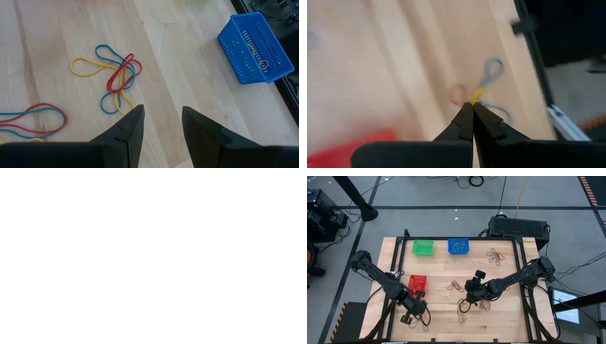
> Find the distance between the point at column 369, row 127 and the camera. Use mm. Roughly is fine.
230 mm from the camera.
> Find the distance between the point at column 596, row 114 and the camera. Use mm. Roughly is fine.
299 mm from the camera.
> Find the distance between the point at column 376, row 109 and the camera. Use mm. Roughly is fine.
231 mm from the camera.
